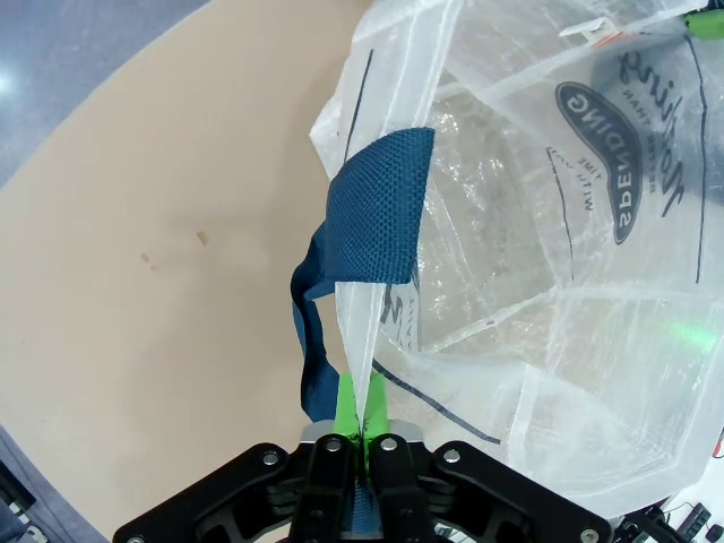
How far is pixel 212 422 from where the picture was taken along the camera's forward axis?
0.377 m

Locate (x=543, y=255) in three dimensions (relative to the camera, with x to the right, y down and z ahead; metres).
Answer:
(0.173, -0.021, 0.364)

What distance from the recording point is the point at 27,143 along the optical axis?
1026mm

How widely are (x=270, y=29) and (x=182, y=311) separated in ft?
0.903

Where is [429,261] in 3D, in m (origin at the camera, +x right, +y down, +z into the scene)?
(0.061, -0.014, 0.365)

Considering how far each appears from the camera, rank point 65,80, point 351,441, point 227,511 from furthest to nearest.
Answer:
point 65,80 → point 351,441 → point 227,511

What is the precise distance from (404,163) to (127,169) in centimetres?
32.8

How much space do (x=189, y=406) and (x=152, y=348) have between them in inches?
2.70

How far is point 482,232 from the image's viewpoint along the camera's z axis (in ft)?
1.198

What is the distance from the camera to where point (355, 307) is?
120 mm

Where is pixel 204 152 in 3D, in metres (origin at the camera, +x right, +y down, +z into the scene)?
(-0.141, -0.112, 0.337)

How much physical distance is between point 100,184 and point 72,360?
0.607 feet

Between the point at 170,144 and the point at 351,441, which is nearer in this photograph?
the point at 351,441

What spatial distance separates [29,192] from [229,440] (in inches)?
13.17

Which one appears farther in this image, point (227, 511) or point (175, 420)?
point (175, 420)

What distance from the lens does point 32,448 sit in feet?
1.179

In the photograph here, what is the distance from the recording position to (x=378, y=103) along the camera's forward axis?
0.377ft

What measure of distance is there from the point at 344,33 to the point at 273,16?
7.0cm

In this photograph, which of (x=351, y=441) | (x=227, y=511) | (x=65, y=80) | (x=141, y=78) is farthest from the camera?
(x=65, y=80)

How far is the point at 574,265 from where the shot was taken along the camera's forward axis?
350 millimetres

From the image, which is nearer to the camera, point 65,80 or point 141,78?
point 141,78

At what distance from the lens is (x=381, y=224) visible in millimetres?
110

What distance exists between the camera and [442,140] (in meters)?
0.342
